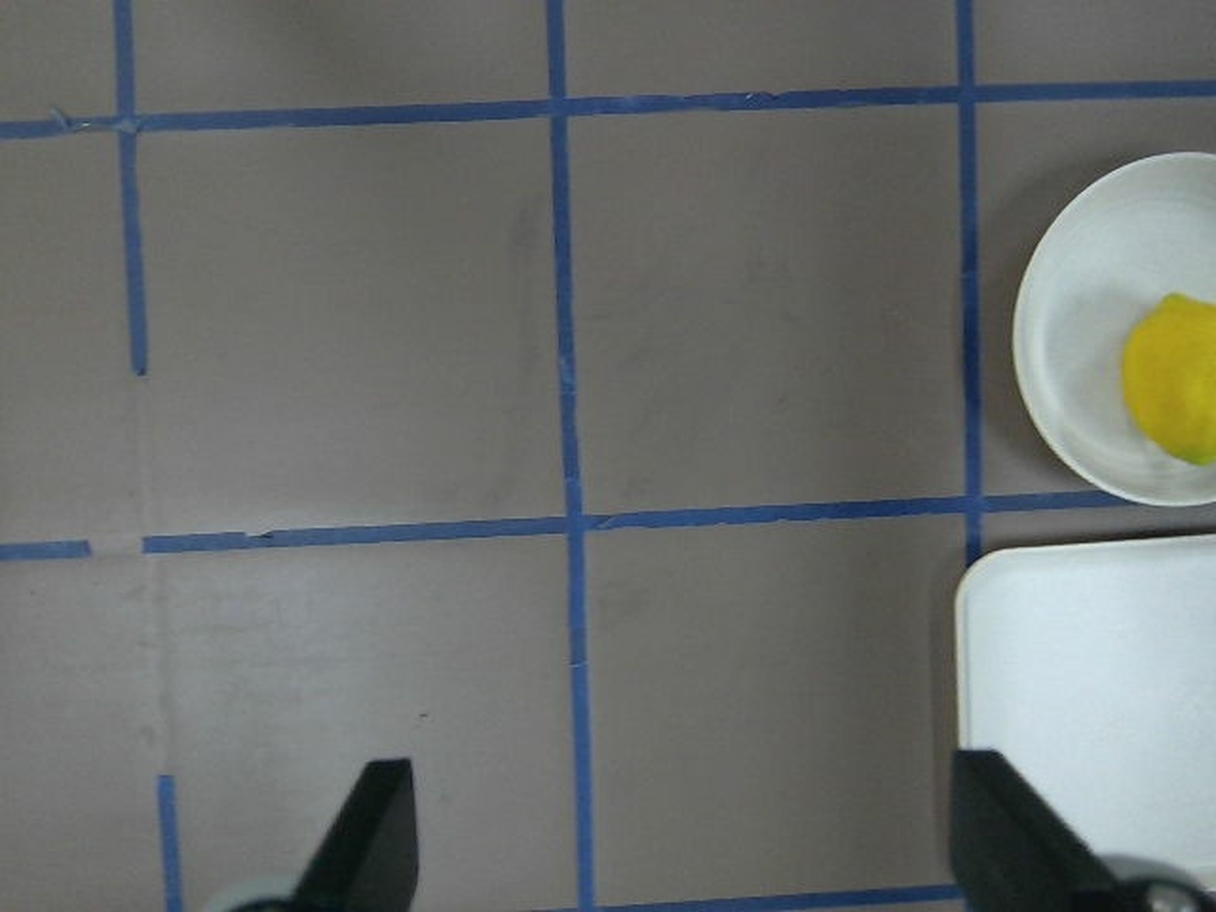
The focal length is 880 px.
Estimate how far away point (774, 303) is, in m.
0.517
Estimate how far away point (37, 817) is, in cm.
52.4
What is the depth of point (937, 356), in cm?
52.2
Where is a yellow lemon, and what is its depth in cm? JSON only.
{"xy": [1173, 379], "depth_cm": 47.5}
